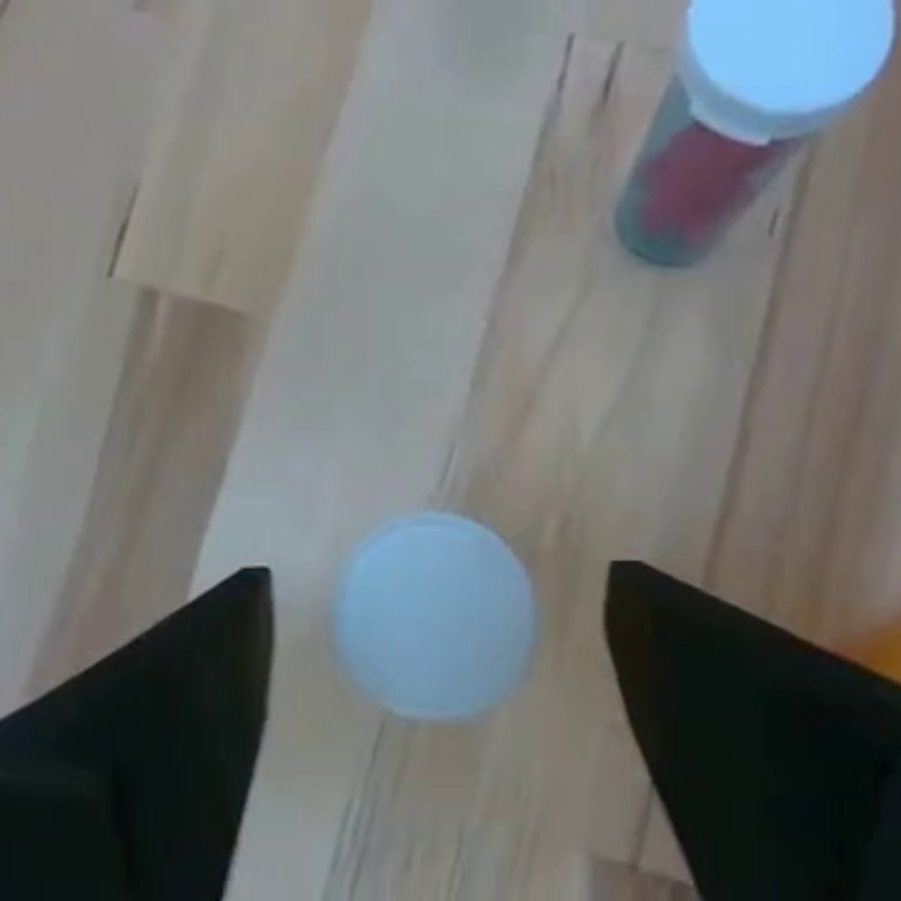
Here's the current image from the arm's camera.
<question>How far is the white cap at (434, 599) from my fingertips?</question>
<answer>0.8 cm.</answer>
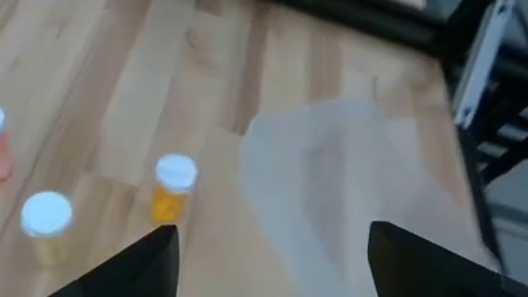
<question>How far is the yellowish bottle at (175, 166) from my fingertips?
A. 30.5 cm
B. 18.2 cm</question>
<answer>B.</answer>
